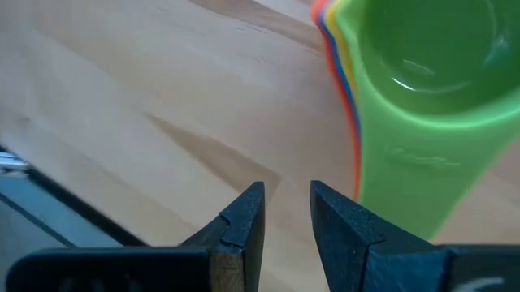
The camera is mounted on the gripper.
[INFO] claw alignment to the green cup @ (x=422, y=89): 3.0in right and 1.4in up
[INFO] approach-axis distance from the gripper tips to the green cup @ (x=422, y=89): 1.9in
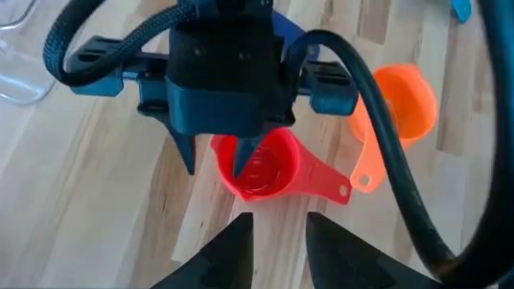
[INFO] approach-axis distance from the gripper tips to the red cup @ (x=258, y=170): 8.3in
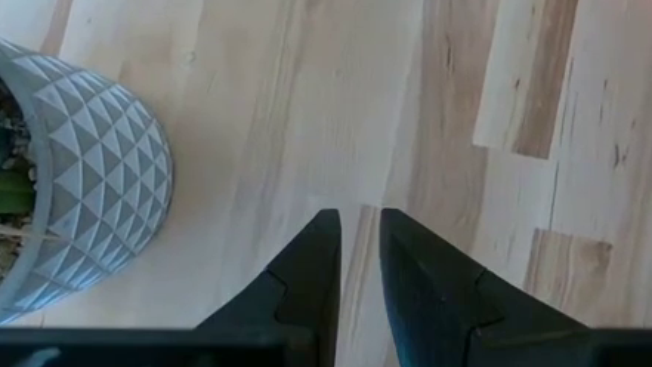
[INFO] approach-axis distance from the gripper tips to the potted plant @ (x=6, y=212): 2.5in
